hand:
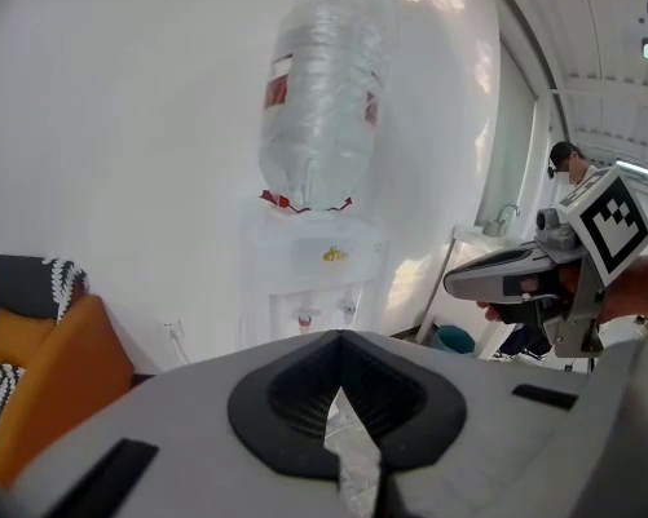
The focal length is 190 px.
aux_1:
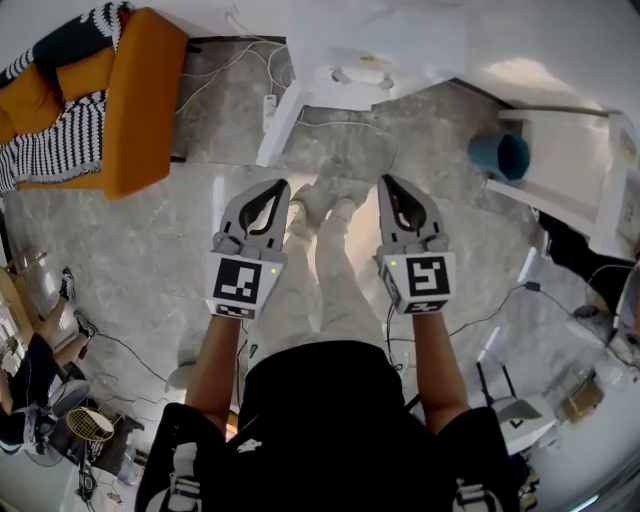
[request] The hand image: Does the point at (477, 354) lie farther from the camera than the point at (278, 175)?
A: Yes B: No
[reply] A
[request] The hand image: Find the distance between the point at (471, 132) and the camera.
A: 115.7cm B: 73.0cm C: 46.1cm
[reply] B
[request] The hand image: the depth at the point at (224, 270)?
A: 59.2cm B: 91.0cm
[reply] A
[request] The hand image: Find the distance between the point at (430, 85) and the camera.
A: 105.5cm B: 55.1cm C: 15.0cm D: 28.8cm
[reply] B
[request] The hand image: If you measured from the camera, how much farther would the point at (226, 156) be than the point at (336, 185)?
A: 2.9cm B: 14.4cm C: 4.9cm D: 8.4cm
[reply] D
